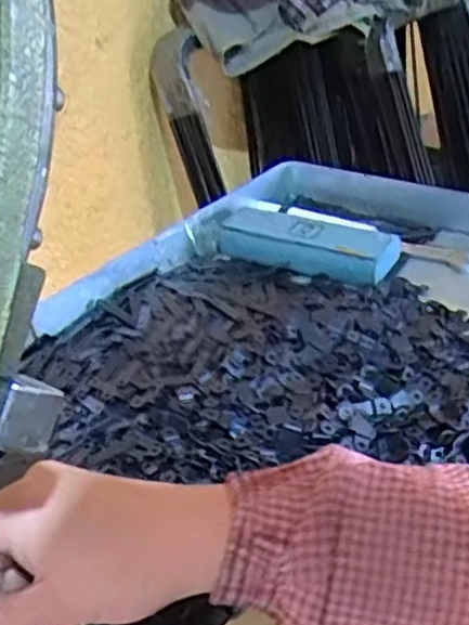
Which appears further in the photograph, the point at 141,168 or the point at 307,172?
the point at 141,168

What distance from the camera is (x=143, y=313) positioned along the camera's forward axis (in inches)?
24.25

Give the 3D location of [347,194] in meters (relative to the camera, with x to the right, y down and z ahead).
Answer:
(0.114, -0.116, 0.762)

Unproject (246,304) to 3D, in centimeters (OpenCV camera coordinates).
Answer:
(1.1, -0.5, 61.8)

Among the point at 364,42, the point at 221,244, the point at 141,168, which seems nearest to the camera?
the point at 221,244

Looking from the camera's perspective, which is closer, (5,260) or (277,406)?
(5,260)

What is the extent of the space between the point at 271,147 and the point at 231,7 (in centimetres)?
41.1

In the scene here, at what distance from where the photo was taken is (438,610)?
28.1 centimetres

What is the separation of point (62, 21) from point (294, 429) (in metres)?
1.22

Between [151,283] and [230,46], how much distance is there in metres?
0.93

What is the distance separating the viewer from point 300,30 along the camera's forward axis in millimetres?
1427

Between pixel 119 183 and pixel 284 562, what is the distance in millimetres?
1362

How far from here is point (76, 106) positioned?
147.4cm

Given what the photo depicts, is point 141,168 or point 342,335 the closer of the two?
point 342,335

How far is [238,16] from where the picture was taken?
144.5 cm

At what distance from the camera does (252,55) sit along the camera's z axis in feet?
4.81

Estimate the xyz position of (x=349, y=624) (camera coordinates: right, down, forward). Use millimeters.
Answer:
(47, 127, 288)

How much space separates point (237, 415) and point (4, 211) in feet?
0.96

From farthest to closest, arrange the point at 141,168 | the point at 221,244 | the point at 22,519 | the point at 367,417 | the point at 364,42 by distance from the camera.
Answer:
the point at 141,168
the point at 364,42
the point at 221,244
the point at 367,417
the point at 22,519

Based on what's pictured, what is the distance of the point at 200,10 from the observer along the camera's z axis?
1461 mm

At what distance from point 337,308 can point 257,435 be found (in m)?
0.17

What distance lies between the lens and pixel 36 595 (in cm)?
29.8

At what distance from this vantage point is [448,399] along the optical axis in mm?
470
